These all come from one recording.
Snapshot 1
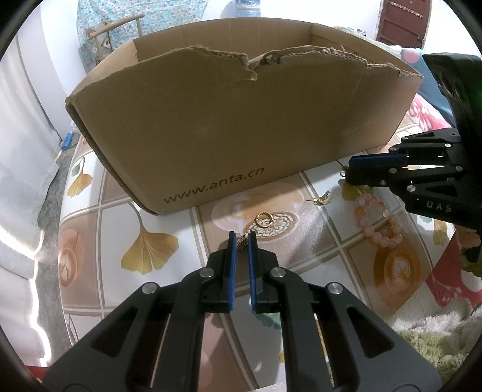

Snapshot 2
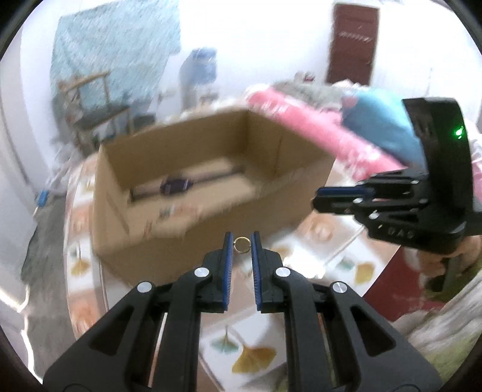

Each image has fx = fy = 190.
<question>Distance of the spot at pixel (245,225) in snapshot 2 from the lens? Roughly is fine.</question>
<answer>20 cm</answer>
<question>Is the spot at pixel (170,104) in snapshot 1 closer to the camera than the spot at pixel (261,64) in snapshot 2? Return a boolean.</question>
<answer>true</answer>
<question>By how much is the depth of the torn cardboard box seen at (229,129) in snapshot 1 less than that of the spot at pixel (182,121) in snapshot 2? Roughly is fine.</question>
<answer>21 cm</answer>
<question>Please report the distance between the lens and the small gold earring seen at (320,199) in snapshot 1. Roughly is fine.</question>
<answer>15 cm</answer>
